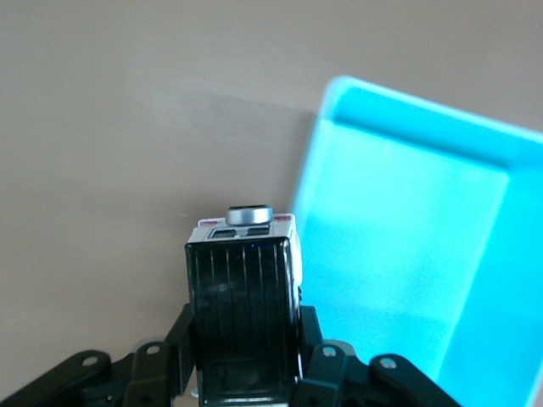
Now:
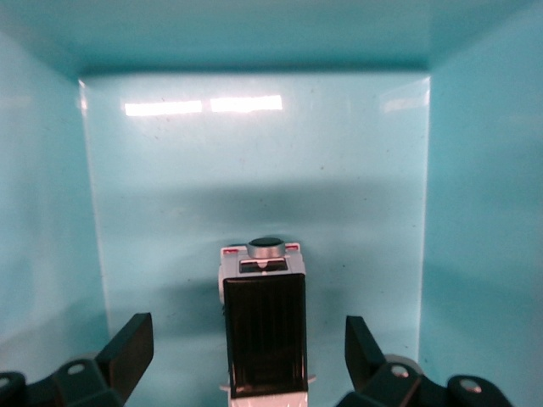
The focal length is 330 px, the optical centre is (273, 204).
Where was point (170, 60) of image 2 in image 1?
[378, 127]
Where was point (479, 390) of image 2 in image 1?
on the gripper
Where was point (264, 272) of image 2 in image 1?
moved
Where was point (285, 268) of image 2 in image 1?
moved
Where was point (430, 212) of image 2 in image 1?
[487, 253]
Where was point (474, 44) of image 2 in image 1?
out of view
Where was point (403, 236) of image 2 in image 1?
[465, 263]
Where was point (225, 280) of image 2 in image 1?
moved
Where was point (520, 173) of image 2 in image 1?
out of view
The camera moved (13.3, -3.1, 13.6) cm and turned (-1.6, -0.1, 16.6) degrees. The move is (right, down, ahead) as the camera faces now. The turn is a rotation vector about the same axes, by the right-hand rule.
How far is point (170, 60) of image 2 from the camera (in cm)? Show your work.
In image 1: (378, 127)
Lens distortion: small
Without the rotation = (378, 127) rotated by (1.6, 0.1, -16.6) degrees = (352, 90)
Disparity in x = 352 - 170 = 182 px
Pixels from centre = 352 - 273 = 79 px
Depth = (focal length × move right - pixels from centre × move ahead) / disparity = (330 × 13.3 - 79 × 13.6) / 182 = (4389 - 1074.4) / 182 = 3314.6 / 182 = 18.2 cm
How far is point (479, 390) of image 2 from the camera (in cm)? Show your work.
In image 1: it moves with the camera, so can't triangulate
Depth ≈ 9.3 cm
